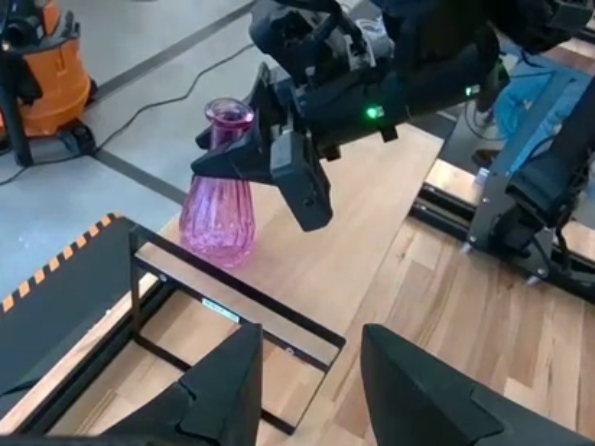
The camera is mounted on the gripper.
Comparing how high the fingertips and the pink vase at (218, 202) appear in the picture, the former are lower.
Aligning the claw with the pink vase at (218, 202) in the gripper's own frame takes 0.059 meters left and 0.031 meters down.
